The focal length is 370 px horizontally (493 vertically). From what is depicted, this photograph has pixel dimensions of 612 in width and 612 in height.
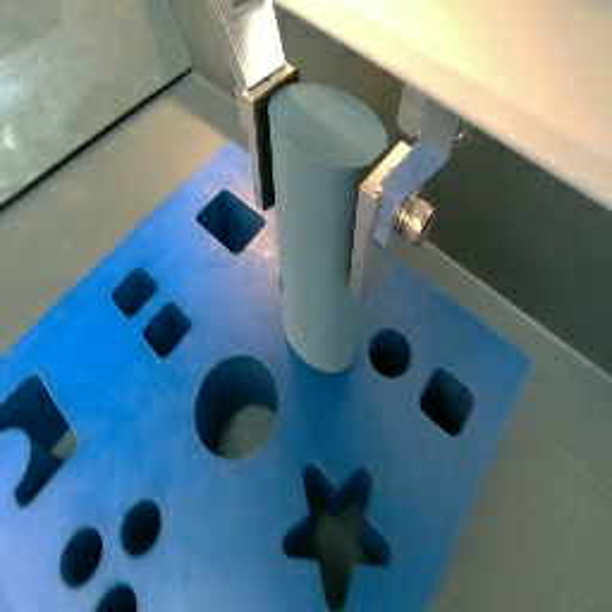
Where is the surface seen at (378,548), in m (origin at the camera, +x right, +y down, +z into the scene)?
(0.036, 0.083, 0.169)

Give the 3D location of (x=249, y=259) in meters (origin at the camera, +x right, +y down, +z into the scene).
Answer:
(-0.030, -0.021, 0.231)

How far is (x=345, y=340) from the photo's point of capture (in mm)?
174

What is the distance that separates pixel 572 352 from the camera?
0.25 metres

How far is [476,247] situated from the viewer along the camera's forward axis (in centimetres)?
26.6

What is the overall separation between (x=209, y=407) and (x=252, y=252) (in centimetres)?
7.5

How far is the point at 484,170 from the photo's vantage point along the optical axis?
238 mm

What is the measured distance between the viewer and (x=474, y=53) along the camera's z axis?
2.74 inches

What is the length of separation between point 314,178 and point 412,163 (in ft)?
0.09

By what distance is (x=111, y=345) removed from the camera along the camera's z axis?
209 mm

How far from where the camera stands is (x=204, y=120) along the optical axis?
0.38 metres

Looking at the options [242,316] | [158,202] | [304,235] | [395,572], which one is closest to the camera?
[304,235]

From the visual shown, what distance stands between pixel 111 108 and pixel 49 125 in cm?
5.8

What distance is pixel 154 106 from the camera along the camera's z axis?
15.58 inches

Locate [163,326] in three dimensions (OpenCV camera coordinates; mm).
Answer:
(-82, 9, 224)

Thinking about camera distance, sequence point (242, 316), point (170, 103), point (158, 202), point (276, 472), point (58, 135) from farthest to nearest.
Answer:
point (170, 103)
point (58, 135)
point (158, 202)
point (242, 316)
point (276, 472)

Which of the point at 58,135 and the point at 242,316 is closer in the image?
the point at 242,316

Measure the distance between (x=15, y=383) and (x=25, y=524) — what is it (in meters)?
0.06

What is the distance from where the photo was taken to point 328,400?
18.8cm

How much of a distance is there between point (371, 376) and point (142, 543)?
0.421 ft

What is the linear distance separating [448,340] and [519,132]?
14.1 cm

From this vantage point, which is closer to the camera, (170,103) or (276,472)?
(276,472)

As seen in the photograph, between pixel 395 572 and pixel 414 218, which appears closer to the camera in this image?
pixel 414 218
